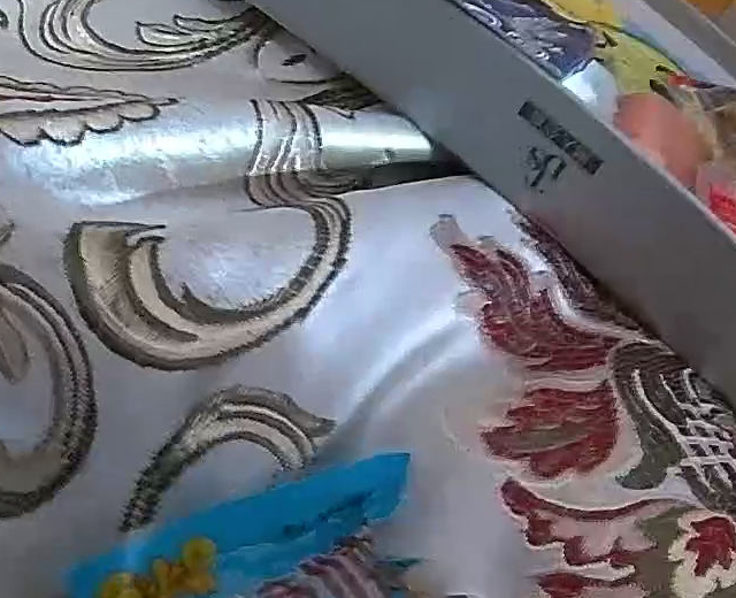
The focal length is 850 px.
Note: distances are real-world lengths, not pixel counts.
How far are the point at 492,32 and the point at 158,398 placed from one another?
0.122m

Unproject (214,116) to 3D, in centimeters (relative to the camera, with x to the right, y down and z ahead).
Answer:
(-3.5, -4.3, 19.4)

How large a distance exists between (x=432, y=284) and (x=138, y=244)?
0.210 ft

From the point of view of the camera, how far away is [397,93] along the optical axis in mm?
230

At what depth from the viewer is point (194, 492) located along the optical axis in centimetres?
15.4

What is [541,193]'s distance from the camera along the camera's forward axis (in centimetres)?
21.6

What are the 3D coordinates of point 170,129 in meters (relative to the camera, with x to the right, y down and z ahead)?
(-0.043, -0.038, 0.184)

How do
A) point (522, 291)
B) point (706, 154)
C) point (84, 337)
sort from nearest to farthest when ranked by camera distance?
1. point (84, 337)
2. point (522, 291)
3. point (706, 154)

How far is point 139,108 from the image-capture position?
185 mm

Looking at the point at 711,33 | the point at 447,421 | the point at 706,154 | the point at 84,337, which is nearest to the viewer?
the point at 84,337

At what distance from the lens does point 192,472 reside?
0.155 m

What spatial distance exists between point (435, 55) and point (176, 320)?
10.4cm

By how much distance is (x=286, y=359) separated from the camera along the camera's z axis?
16.6 cm

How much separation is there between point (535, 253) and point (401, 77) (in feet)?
0.197

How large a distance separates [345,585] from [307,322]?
5.7cm

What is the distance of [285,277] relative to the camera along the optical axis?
0.174 metres

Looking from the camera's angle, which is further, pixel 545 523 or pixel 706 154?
pixel 706 154

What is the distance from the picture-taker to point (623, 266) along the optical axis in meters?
0.210

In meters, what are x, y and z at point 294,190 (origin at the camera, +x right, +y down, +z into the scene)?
(-0.016, -0.025, 0.195)

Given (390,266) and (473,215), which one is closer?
(390,266)

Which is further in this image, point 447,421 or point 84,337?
point 447,421

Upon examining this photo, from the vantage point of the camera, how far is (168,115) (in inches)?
7.35

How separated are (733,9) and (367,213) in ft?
1.009
